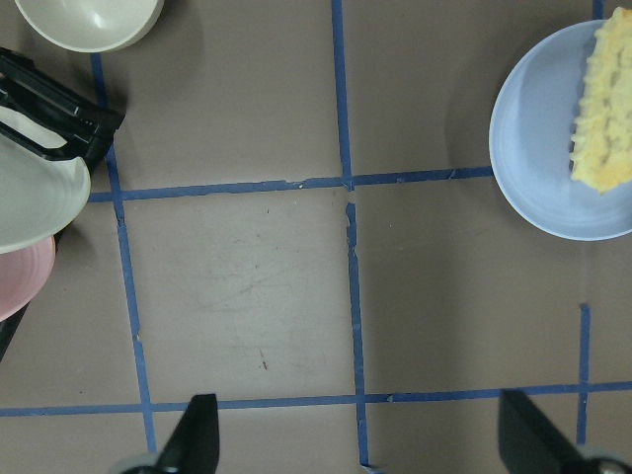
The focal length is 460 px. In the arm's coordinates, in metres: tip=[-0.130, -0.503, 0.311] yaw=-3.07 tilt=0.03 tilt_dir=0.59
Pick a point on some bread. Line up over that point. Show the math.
Bread: at (602, 137)
Spot straight below the gripper: (341, 254)
Gap right in the image: about 0.253 m
Gap up in the image: about 0.112 m
Image right, in the arm's axes = (cos(yaw), sin(yaw)) = (cos(-3.07), sin(-3.07)) = (-0.997, -0.072)
Image up, in the arm's axes = (-sin(yaw), cos(yaw)) = (0.072, -0.997)
Move = gap right * image right + gap up * image up = 0.253 * (-0.997, -0.072) + 0.112 * (0.072, -0.997) = (-0.244, -0.130) m
New position = tip + move = (-0.130, -0.503) + (-0.244, -0.130) = (-0.374, -0.633) m
Distance to move = sqrt((-0.244)^2 + (-0.130)^2) = 0.276 m
Already lined up (within 0.02 m)? 0.276 >= 0.02, so no
